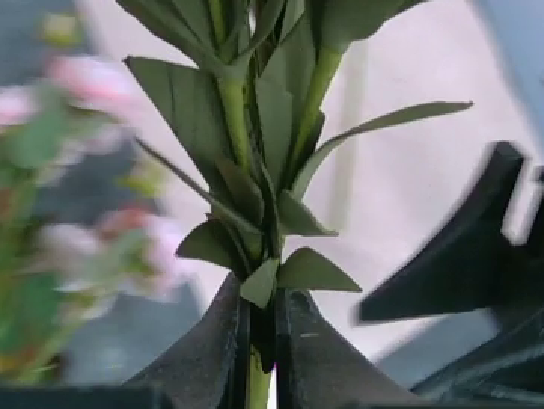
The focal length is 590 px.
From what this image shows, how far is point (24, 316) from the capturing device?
15.48 inches

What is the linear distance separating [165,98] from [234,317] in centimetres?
4.7

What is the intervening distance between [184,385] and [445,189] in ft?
2.11

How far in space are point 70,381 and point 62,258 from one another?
0.10m

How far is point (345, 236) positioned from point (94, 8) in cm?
31.5

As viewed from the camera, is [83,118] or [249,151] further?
[83,118]

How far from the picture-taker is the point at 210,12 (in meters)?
0.11

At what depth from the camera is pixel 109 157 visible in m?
0.49

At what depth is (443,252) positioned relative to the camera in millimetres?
308

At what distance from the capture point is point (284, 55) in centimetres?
11.8

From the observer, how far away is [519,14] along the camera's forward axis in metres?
0.83

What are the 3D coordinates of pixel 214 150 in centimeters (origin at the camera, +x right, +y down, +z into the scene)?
(-1.2, -1.1, 12.5)

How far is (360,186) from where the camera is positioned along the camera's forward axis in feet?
2.02

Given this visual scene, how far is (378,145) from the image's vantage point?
2.106 feet

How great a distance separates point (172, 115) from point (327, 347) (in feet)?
0.19

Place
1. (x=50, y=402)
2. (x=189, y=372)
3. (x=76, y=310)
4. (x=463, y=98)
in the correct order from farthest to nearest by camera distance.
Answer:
(x=463, y=98) > (x=76, y=310) > (x=189, y=372) > (x=50, y=402)

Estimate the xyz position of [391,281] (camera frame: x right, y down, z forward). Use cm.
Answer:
(6.3, 4.1, 31.4)

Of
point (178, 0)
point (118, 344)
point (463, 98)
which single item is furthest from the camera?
point (463, 98)

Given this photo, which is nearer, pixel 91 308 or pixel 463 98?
pixel 91 308

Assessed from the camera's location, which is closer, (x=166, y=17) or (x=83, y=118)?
(x=166, y=17)

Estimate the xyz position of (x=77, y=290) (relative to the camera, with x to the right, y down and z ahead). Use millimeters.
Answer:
(-133, 59, 404)

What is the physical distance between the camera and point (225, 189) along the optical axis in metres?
0.13

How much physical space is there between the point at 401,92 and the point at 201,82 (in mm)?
591
